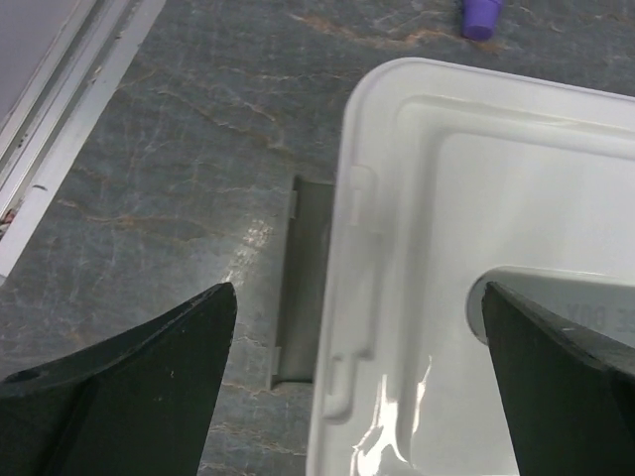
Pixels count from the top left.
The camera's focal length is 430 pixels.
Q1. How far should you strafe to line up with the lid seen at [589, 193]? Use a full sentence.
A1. The TCP must translate sideways to align with the lid seen at [589, 193], by 4.3 inches to the right.

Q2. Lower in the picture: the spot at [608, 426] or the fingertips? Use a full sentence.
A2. In the picture, the spot at [608, 426] appears lower than the fingertips.

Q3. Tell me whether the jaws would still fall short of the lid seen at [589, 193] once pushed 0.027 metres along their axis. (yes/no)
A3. yes

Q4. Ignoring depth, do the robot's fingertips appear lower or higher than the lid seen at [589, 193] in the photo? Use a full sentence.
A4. In the photo, the robot's fingertips appear lower than the lid seen at [589, 193].

